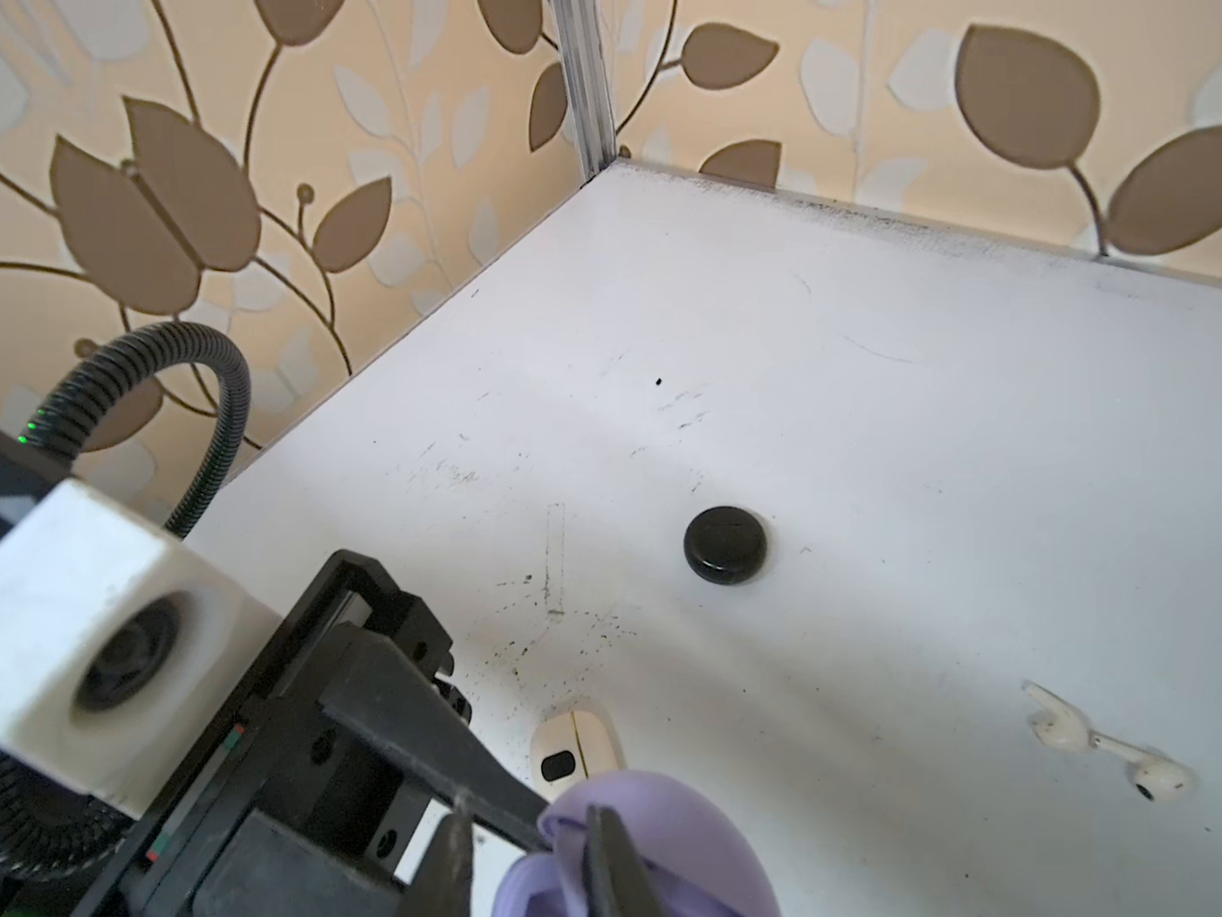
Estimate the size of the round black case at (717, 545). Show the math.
Physical size ≈ 4.9 cm
Edge pixels: (683, 545), (767, 545)
Size in pixels = 767 − 683 = 84 px
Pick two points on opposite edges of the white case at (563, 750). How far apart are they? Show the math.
Physical size ≈ 4.5 cm
Edge pixels: (536, 763), (613, 729)
Size in pixels = √((613 − 536)² + (763 − 729)²) = 84 px
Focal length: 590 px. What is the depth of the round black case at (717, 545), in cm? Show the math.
Depth = focal length × physical size ÷ size in pixels = 590 × 4.9 ÷ 84 = 34.4 cm
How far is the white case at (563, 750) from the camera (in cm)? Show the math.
Depth = focal length × physical size ÷ size in pixels = 590 × 4.5 ÷ 84 = 31.6 cm
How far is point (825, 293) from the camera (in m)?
0.487
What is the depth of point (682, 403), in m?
0.460
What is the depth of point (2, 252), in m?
0.438
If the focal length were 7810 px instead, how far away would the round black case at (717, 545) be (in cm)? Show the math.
Depth = focal length × physical size ÷ size in pixels = 7810 × 4.9 ÷ 84 = 455.6 cm
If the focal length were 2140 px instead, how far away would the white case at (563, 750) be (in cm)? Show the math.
Depth = focal length × physical size ÷ size in pixels = 2140 × 4.5 ÷ 84 = 114.6 cm
